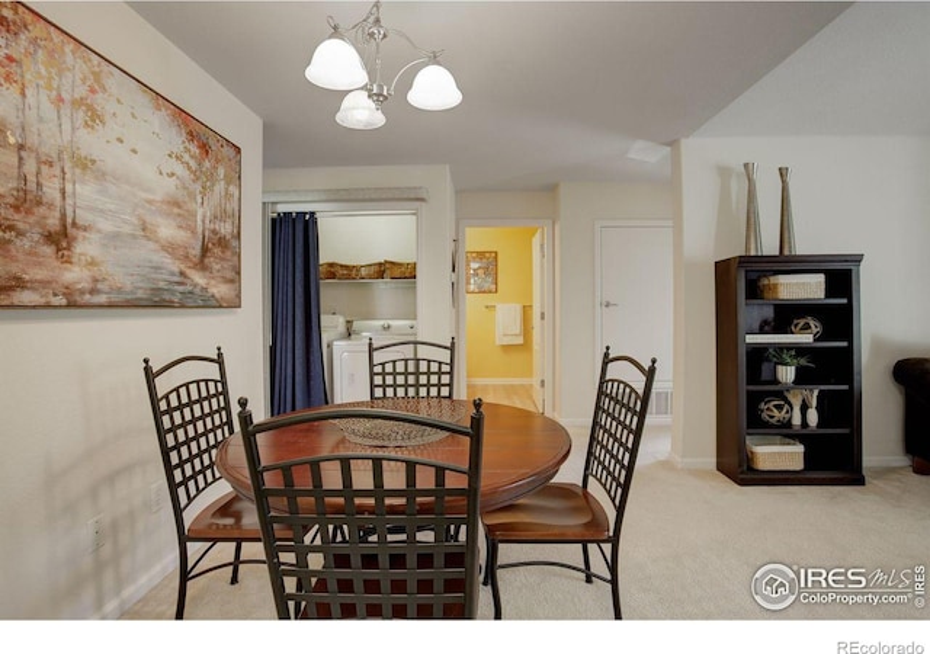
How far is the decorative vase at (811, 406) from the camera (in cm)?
296.9
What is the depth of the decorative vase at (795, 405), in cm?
299.2
